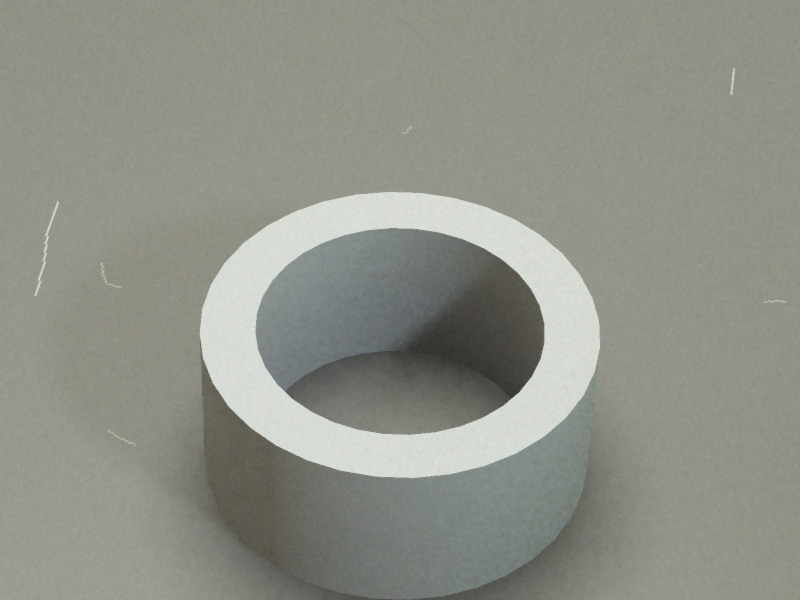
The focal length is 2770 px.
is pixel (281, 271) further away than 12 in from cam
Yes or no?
yes
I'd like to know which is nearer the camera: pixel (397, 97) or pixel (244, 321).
pixel (244, 321)
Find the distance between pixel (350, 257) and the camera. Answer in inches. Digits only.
29.9
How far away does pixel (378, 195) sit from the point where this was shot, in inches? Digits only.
30.1
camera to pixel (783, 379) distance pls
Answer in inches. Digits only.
30.9
